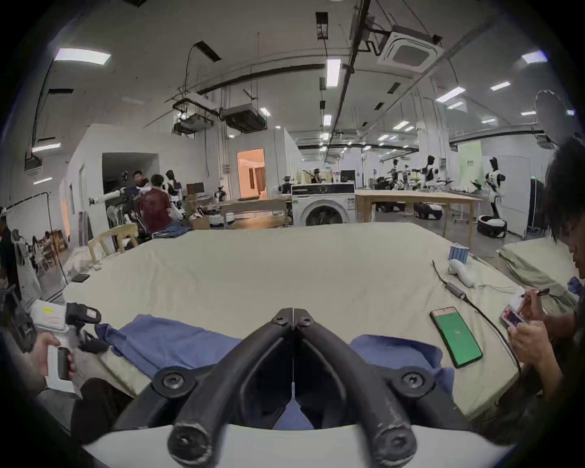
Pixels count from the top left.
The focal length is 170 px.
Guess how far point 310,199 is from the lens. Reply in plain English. Close to 1.57 meters.
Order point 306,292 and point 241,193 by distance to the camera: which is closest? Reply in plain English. Should be point 306,292.
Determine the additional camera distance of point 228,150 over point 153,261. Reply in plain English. That's about 5.45 meters.
